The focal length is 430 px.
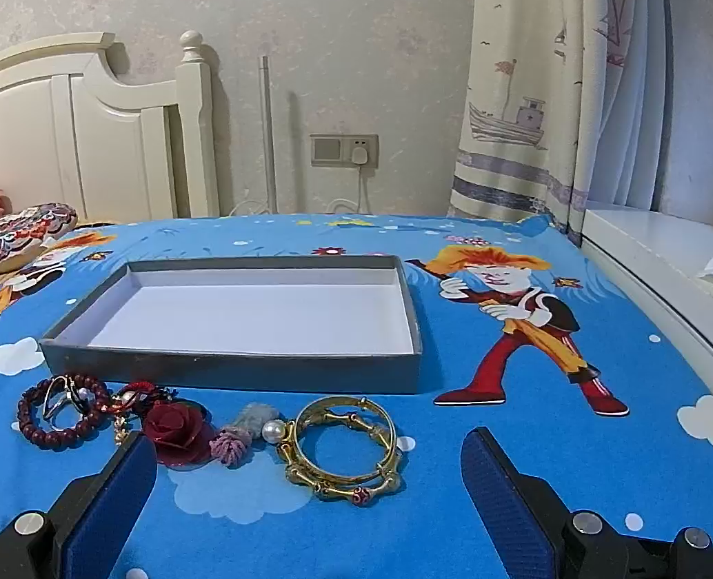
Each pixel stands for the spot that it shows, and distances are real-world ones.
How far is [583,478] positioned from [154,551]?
239 millimetres

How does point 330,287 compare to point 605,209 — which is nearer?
point 330,287

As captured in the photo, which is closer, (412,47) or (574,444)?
(574,444)

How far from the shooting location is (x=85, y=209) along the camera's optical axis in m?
1.107

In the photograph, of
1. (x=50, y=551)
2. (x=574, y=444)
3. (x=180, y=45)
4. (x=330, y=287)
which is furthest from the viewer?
(x=180, y=45)

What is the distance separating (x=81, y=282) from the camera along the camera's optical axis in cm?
44.8

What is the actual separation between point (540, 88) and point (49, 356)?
85.1 centimetres

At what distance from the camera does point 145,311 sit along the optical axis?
0.376 meters

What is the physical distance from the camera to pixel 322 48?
96.6 cm

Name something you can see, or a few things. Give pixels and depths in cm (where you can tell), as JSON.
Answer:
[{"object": "shallow grey tray", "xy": [232, 362], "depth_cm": 26.7}, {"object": "dark red bead bracelet", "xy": [32, 421]}]

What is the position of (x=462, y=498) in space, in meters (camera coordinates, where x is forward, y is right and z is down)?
(0.201, 0.059, 0.108)

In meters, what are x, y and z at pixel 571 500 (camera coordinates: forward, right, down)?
(0.194, 0.123, 0.113)

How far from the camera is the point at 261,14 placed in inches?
36.35

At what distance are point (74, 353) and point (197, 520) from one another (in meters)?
0.173

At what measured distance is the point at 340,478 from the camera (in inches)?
7.91

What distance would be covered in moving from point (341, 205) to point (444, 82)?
1.427 feet

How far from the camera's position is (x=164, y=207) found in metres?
1.102

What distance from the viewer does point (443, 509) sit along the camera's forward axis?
0.638ft
